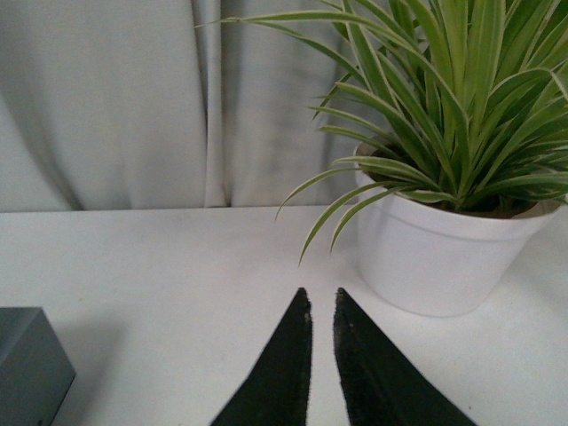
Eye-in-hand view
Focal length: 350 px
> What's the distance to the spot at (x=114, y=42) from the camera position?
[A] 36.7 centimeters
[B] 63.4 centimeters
[A]
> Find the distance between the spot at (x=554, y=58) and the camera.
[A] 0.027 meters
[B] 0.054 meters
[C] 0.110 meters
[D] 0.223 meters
[D]
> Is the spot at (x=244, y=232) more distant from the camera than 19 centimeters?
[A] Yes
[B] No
[A]
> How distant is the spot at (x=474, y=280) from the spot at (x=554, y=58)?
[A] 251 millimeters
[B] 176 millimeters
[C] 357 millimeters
[B]
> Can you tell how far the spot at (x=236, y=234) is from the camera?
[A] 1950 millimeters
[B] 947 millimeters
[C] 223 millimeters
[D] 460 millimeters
[D]
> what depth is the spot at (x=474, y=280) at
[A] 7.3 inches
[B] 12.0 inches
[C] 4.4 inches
[B]
